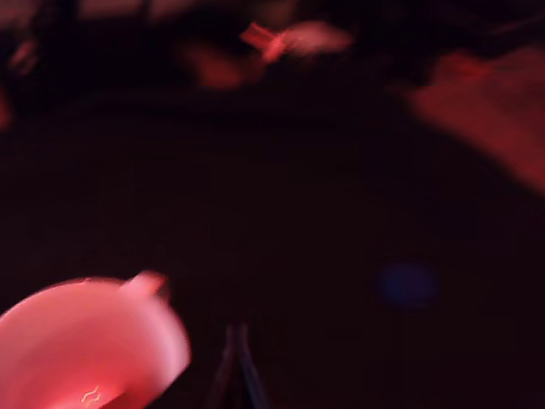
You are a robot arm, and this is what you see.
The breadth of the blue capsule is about 4 centimetres.
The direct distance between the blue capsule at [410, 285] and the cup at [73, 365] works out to 22 centimetres.
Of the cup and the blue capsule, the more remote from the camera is the blue capsule.
